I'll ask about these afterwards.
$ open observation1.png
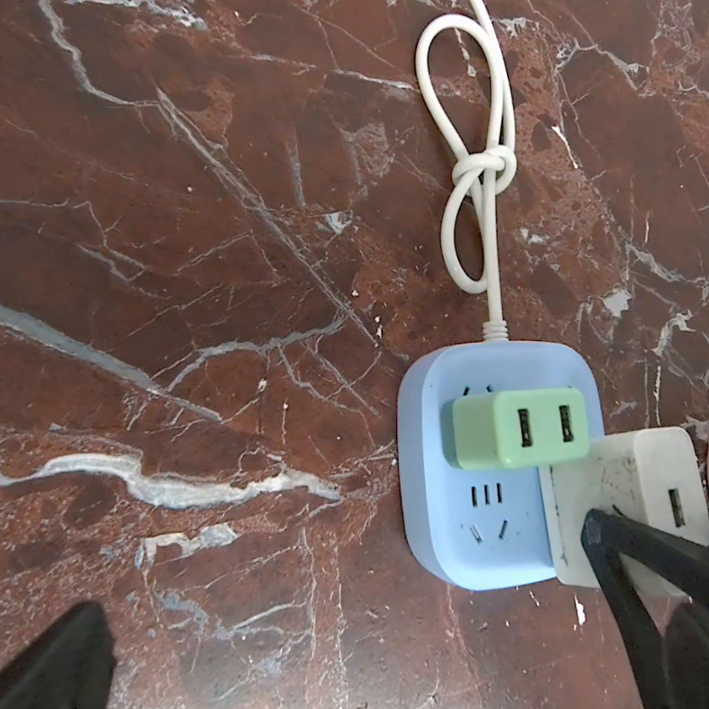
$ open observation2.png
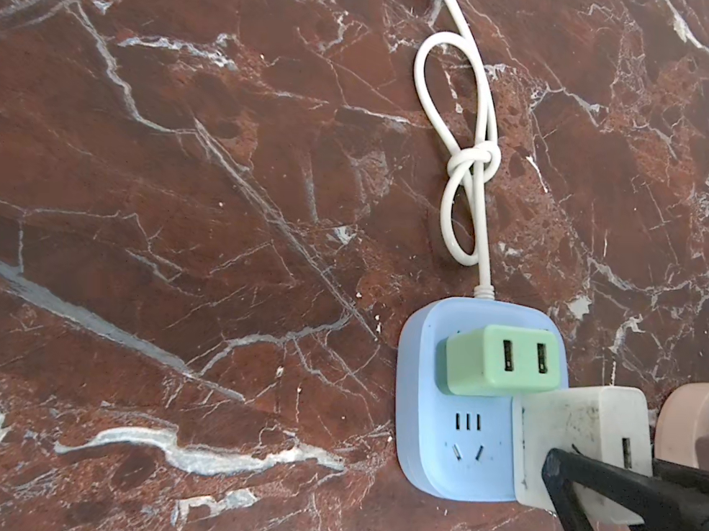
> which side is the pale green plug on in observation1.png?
right
